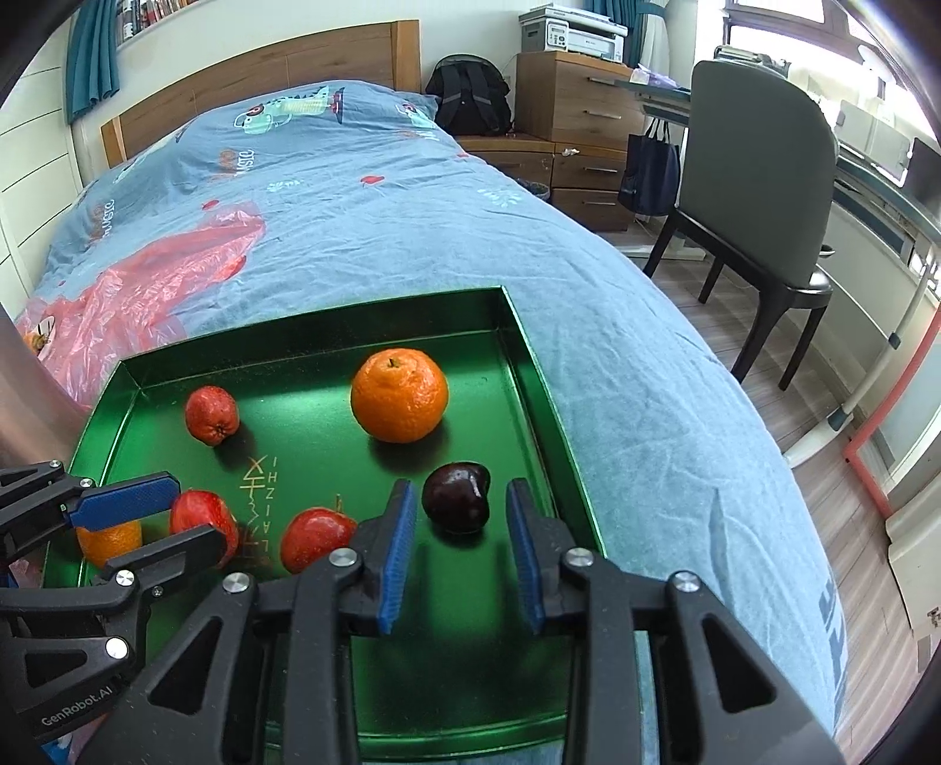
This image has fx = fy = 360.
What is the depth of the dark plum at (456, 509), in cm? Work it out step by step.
Real span: about 2.9 cm
Edge pixels: (456, 462), (456, 536)
Span in pixels = 536 - 462 = 74 px
Distance from the camera = focal length * real span / span in pixels = 360 * 2.9 / 74 = 14.1 cm
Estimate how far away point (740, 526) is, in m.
0.12
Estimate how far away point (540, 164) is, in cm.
123.4
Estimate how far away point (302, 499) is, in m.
0.16
